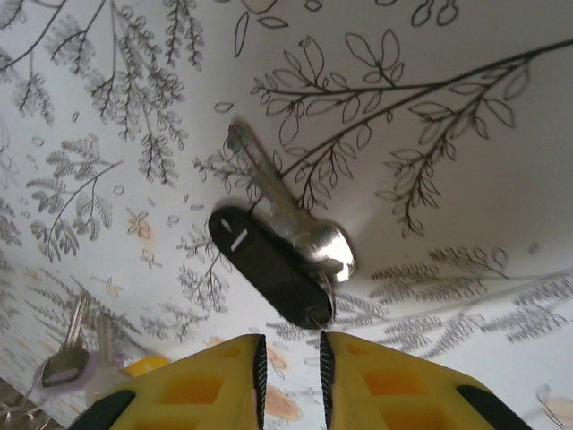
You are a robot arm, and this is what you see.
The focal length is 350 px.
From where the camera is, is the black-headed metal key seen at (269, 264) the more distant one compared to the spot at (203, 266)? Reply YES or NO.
NO
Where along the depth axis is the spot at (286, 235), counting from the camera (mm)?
103 mm from the camera.
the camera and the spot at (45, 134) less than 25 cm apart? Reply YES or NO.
YES
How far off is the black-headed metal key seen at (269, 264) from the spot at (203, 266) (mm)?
That's roughly 34 mm.
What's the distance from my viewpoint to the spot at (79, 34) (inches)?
It's roughly 3.6 in from the lens.
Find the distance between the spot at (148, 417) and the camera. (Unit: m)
That's 0.057 m.
